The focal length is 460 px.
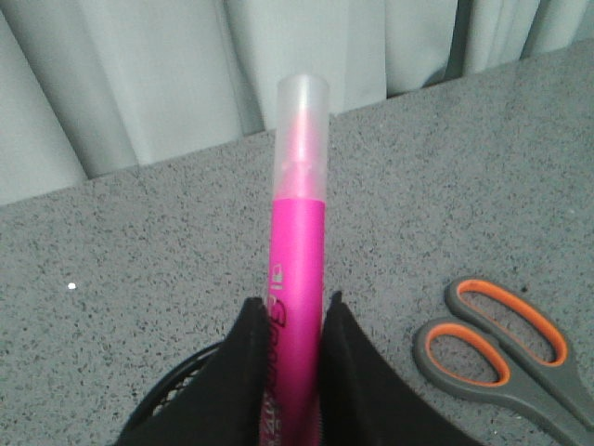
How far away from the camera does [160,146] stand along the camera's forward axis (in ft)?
1.220

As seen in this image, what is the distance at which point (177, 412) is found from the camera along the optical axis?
67mm

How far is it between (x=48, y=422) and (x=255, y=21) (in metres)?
0.289

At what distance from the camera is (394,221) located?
32.7 cm

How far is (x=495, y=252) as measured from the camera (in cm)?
30.6

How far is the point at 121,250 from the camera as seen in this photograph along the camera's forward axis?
309 millimetres

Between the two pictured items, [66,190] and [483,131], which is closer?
[66,190]

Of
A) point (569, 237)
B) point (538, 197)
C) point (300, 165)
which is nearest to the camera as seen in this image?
point (300, 165)

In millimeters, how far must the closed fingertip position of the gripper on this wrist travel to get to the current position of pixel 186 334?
166

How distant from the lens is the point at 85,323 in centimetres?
26.9

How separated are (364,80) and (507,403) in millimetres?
290

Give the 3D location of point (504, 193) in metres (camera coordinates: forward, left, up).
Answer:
(0.347, -0.156, 0.008)

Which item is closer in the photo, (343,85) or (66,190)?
(66,190)

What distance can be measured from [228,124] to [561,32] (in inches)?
15.22

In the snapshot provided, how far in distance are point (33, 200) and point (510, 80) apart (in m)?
0.448

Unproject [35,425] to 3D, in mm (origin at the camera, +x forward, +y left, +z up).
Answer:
(228, 129, -109)

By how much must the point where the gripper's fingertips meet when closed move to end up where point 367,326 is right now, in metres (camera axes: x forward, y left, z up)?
(0.151, -0.041, -0.038)

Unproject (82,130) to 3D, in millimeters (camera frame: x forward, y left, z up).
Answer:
(353, 165, 57)

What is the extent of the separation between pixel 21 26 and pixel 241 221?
0.187 meters

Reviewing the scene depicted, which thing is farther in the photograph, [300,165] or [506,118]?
[506,118]

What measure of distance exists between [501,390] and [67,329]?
0.238 metres

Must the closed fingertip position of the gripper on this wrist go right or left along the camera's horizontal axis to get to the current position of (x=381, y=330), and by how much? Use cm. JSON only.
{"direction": "right", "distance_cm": 4.9}

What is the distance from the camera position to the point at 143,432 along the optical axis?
0.203 feet

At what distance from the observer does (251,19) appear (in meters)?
0.349

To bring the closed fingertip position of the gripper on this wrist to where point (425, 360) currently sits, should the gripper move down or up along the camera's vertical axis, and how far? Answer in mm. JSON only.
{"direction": "down", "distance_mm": 50}

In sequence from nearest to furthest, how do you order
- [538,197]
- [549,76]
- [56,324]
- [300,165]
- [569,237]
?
[300,165], [56,324], [569,237], [538,197], [549,76]

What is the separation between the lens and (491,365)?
0.249 m
